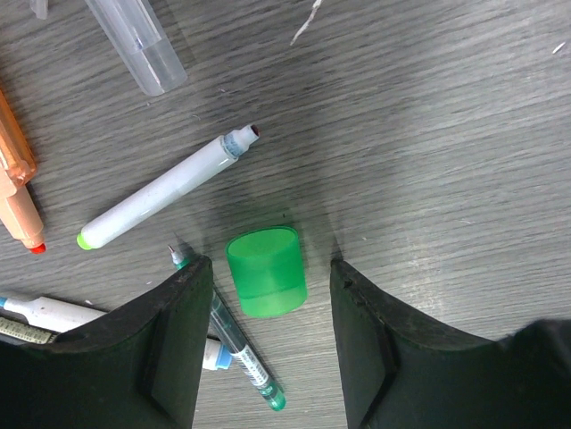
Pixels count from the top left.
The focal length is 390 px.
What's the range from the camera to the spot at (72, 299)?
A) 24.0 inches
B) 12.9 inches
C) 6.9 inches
C) 6.9 inches
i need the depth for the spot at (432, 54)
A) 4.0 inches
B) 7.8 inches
A) 4.0 inches
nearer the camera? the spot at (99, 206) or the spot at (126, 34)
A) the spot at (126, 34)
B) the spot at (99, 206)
A) the spot at (126, 34)
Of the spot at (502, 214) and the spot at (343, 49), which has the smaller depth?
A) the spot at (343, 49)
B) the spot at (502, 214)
A) the spot at (343, 49)
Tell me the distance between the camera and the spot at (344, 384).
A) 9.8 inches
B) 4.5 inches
B) 4.5 inches
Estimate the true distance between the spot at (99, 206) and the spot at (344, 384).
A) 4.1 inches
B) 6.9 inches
A) 4.1 inches
